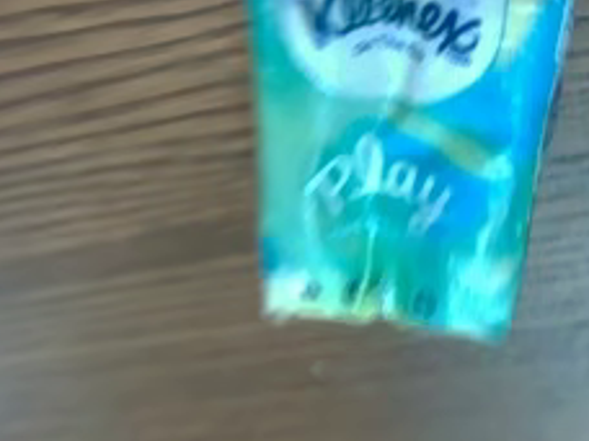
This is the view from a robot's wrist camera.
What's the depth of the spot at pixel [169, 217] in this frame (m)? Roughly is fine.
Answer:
0.20 metres
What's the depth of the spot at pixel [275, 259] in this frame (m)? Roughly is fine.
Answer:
0.16 metres
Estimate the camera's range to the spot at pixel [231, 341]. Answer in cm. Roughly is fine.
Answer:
22 centimetres
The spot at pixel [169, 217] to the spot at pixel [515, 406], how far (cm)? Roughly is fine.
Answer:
9 centimetres
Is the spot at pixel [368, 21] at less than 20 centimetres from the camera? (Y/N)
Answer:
Y
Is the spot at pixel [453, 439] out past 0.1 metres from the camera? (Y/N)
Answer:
Y
